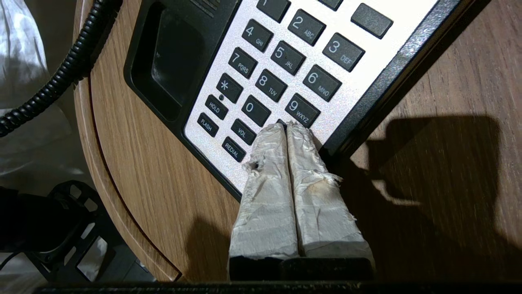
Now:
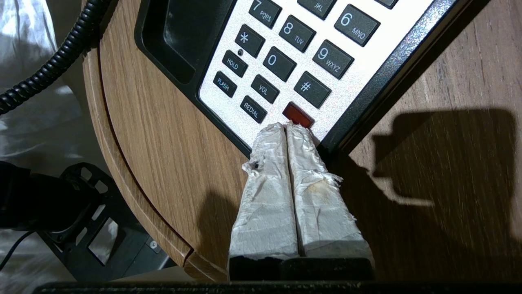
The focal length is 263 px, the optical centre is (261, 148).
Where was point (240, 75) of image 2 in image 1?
[221, 118]
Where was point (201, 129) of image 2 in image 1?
[188, 159]
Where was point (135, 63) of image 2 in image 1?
[125, 95]
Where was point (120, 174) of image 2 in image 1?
[110, 200]
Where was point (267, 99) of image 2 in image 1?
[245, 141]
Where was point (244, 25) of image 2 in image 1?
[224, 74]
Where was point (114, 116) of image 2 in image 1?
[104, 143]
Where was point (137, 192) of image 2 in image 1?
[126, 217]
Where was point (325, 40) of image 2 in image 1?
[295, 93]
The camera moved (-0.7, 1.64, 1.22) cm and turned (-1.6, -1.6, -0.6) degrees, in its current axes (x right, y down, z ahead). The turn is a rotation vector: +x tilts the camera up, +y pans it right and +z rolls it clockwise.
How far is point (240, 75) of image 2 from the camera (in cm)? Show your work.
Same point in image 1: (221, 118)
Lens distortion: small
With the camera's turn undone = (221, 118) rotated by (1.6, 1.6, 0.6) degrees = (229, 110)
Parallax in y = 110 - 75 = 35 px
Pixels from centre = 110 - 148 = -38 px
Depth = (focal length × move down - pixels from centre × move ahead) / parallax = (263 × 1.64 - (-38) × 1.22) / 35 = (431.32 - (-46.36)) / 35 = 477.68 / 35 = 13.6 cm
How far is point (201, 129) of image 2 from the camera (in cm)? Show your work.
Same point in image 1: (188, 159)
Lens distortion: small
With the camera's turn undone = (188, 159) rotated by (1.6, 1.6, 0.6) degrees = (196, 151)
Parallax in y = 151 - 129 = 22 px
Pixels from centre = 151 - 148 = 3 px
Depth = (focal length × move down - pixels from centre × move ahead) / parallax = (263 × 1.64 - 3 × 1.22) / 22 = (431.32 - 3.66) / 22 = 427.66 / 22 = 19.4 cm
